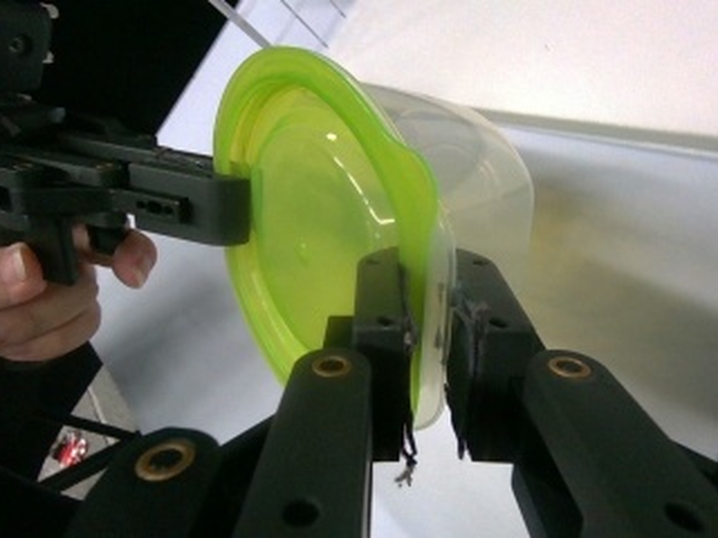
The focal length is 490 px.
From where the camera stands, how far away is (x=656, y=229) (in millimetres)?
167

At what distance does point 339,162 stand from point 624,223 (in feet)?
0.37

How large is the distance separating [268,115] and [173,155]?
51 millimetres

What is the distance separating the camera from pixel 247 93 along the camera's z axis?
0.15 m

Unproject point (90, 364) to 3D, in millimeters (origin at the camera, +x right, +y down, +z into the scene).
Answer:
(-765, 273, 1410)

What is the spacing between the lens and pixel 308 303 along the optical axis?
16.3 centimetres

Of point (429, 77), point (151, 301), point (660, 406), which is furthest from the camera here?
point (151, 301)

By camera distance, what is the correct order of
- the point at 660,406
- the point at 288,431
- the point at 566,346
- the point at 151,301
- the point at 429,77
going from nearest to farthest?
the point at 288,431, the point at 660,406, the point at 566,346, the point at 429,77, the point at 151,301

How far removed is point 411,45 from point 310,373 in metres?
0.25

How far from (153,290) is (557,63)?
1.023 feet

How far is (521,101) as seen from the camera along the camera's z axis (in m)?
0.21

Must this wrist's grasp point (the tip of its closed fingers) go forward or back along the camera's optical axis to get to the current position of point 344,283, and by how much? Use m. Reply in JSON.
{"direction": "forward", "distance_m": 0.033}

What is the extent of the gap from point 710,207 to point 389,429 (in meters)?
0.15

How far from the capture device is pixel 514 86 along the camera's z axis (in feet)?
0.70

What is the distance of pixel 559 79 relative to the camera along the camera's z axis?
0.658 ft

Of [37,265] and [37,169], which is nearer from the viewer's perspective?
[37,169]

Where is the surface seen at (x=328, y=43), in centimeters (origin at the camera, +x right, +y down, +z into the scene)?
(-2.1, -16.0, 34.5)

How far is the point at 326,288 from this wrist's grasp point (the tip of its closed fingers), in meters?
0.05

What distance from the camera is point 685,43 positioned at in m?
0.17

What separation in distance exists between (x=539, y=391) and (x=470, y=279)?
0.03m

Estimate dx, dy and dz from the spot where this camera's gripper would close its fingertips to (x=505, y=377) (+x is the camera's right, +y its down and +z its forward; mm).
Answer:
(10, 10, -37)

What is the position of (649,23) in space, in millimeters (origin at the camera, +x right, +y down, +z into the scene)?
(112, -95, 184)

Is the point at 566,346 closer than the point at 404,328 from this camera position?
No

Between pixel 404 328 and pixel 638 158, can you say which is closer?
pixel 404 328

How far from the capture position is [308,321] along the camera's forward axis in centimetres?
16.7

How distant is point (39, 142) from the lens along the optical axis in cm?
18.9

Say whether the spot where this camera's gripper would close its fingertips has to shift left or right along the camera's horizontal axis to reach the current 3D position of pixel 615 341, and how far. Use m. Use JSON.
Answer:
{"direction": "right", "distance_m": 0.075}
